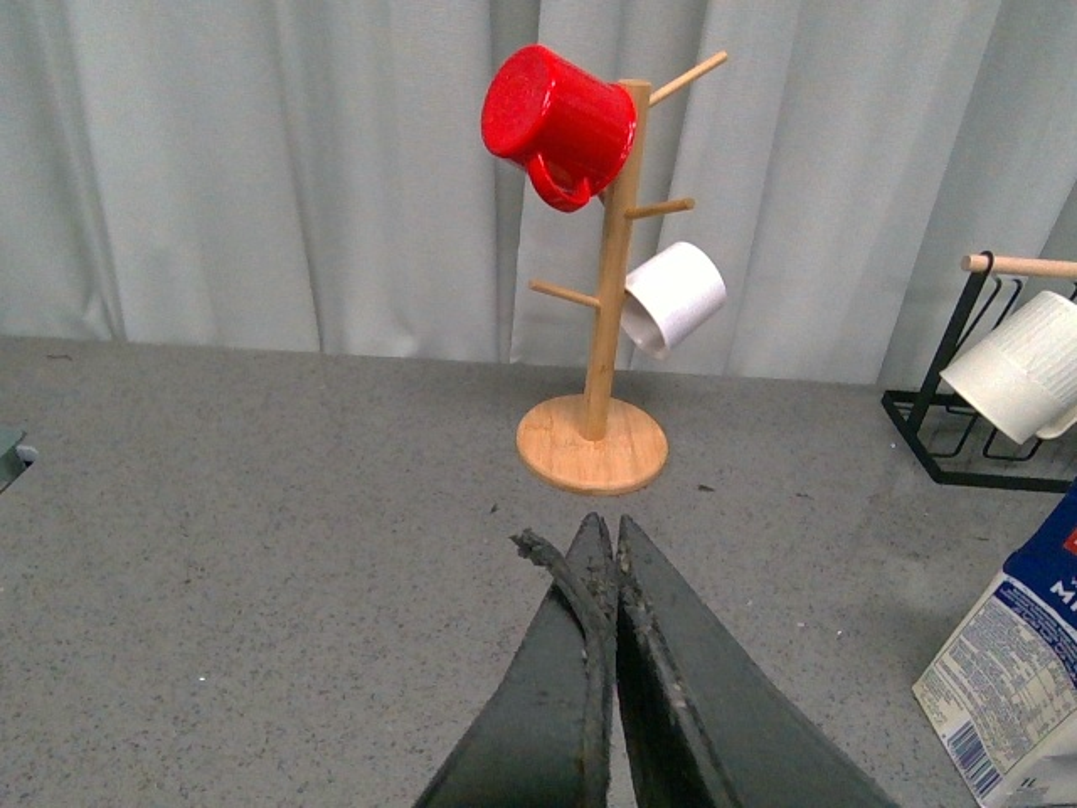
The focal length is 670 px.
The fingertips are 10.8 inches off the tabletop.
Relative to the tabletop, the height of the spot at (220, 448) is 0.0 inches.
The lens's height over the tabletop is 13.6 inches.
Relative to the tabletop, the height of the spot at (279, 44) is 11.0 inches.
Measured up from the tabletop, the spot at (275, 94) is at 9.5 inches.
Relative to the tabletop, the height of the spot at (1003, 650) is 3.1 inches.
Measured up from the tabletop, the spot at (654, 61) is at 11.2 inches.
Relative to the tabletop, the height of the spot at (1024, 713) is 2.5 inches.
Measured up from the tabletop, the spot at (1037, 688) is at 3.2 inches.
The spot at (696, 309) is 5.4 inches above the tabletop.
